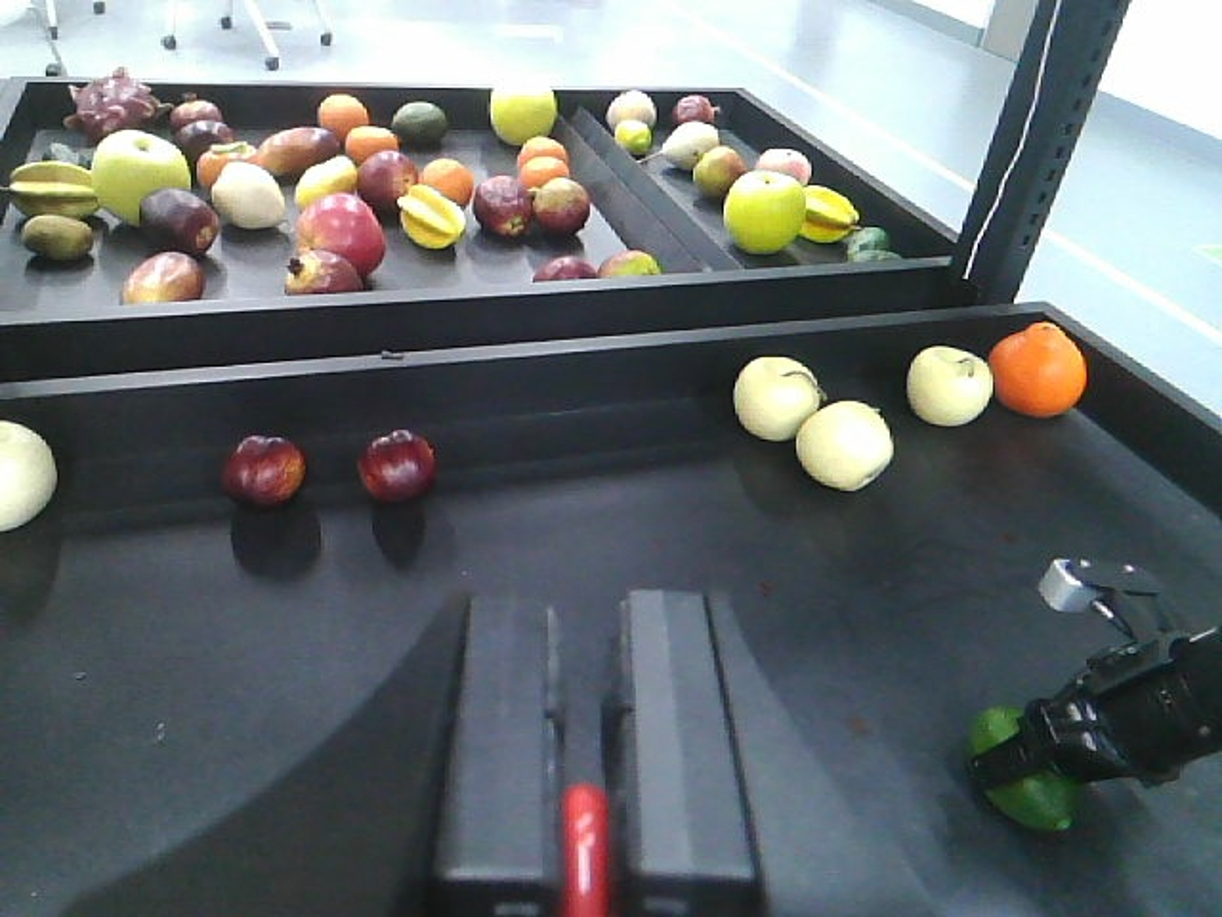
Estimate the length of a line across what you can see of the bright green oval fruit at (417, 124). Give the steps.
Actual size ≈ 8.4 cm
Edges: (392, 124), (447, 124)
Size in the image = 447 - 392 = 55 px
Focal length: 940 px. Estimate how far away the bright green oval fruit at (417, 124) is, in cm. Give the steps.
Depth = focal length × actual size / size in the image = 940 × 8.4 / 55 = 143.6 cm
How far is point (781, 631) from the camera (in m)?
0.712
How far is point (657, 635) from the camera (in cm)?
10.0
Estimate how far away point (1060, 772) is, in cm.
56.9
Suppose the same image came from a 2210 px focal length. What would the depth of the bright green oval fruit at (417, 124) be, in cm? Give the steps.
Depth = focal length × actual size / size in the image = 2210 × 8.4 / 55 = 337.5 cm
